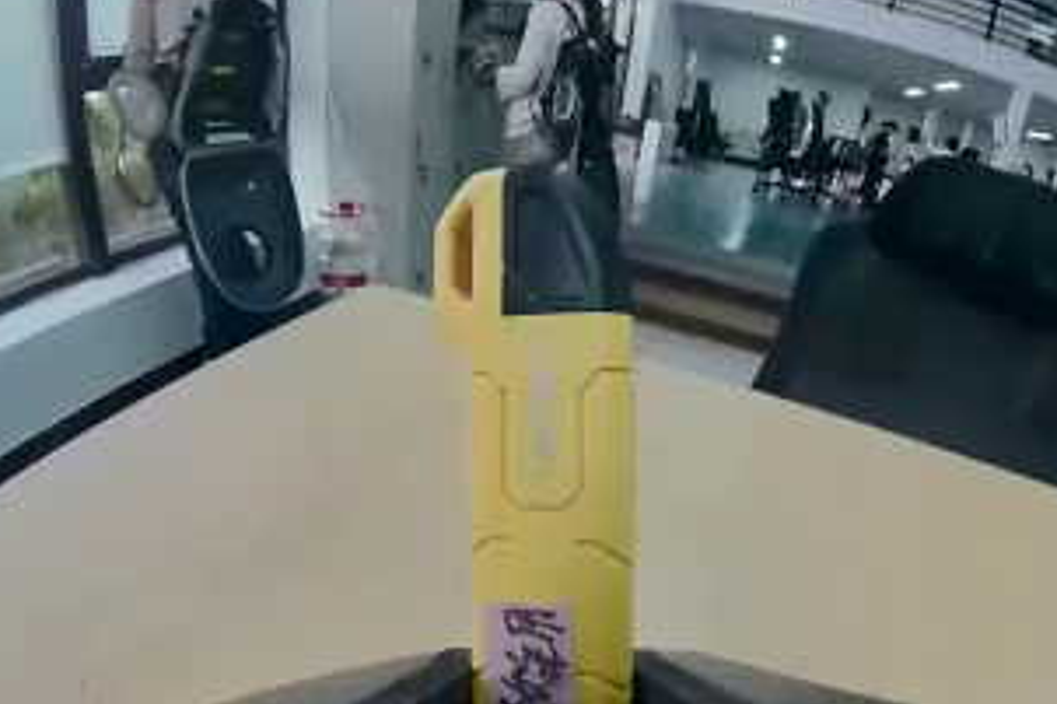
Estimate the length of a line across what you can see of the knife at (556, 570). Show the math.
Actual span ≈ 2.7 cm
Edges: (474, 578), (630, 564)
Span in the image = √((630 - 474)² + (578 - 564)²) = 157 px
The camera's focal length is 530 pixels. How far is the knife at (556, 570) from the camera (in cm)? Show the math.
Distance from the camera = focal length × actual span / span in the image = 530 × 2.7 / 157 = 9.1 cm
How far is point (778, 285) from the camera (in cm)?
272.0
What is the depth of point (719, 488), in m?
0.398
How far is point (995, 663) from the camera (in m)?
0.263
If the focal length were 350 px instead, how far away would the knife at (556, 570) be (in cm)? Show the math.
Distance from the camera = focal length × actual span / span in the image = 350 × 2.7 / 157 = 6.0 cm
